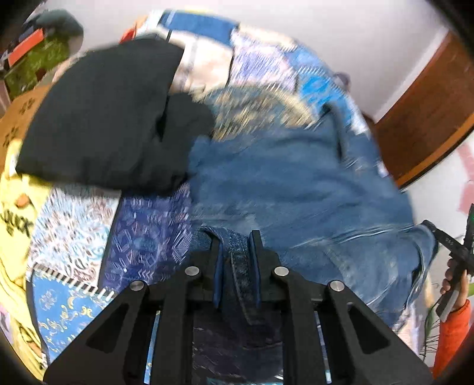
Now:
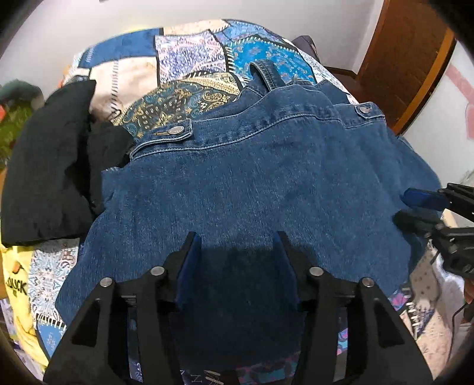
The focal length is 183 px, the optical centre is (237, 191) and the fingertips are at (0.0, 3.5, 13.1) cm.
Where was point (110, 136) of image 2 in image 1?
[201, 110]
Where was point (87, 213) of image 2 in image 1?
[167, 171]
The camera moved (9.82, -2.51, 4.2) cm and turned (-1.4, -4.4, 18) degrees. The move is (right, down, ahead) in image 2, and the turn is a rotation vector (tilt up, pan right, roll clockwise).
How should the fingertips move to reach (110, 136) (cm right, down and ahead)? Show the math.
Same point in image 1: (201, 110)
Lens distortion: too large to triangulate
Depth by eye ≈ 19.1 cm
Right of the camera ≈ -17.0 cm
Down from the camera ≈ -7.3 cm
From the fingertips = (right, down, depth) - fingertips = (-17.0, -7.3, 19.1) - (0.0, 3.5, 13.1) = (-17.0, -10.8, 6.0) cm
Between the fingers? no
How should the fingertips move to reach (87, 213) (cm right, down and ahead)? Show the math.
Same point in image 1: (167, 171)
Lens distortion: too large to triangulate
Depth by eye ≈ 14.7 cm
Right of the camera ≈ -16.4 cm
Down from the camera ≈ 2.5 cm
From the fingertips = (right, down, depth) - fingertips = (-16.4, 2.5, 14.7) - (0.0, 3.5, 13.1) = (-16.4, -1.0, 1.6) cm
Between the fingers? no
